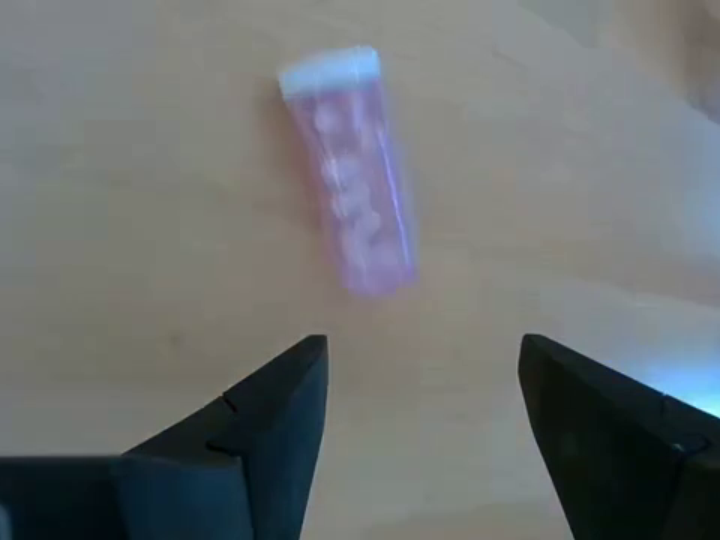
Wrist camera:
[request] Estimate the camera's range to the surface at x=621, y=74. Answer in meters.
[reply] 0.204 m
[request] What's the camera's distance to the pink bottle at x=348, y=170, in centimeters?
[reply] 14.8 cm
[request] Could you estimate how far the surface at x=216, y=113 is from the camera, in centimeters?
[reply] 12.8 cm
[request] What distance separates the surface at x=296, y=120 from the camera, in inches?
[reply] 5.5 in
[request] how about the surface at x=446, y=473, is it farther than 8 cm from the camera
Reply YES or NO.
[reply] YES
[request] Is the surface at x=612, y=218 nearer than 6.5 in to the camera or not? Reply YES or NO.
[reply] NO
